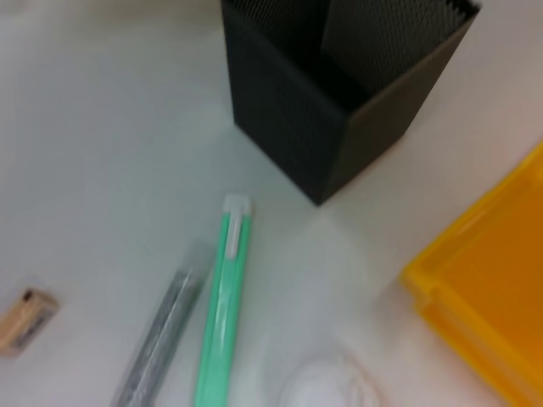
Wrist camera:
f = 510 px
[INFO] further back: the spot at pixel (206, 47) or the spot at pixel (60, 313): spot at pixel (206, 47)
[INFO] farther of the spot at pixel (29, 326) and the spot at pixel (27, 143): spot at pixel (27, 143)
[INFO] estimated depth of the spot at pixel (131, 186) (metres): 0.282
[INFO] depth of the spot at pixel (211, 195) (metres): 0.282
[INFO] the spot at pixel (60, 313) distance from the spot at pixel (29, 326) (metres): 0.016
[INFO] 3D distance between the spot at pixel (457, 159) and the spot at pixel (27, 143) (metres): 0.242
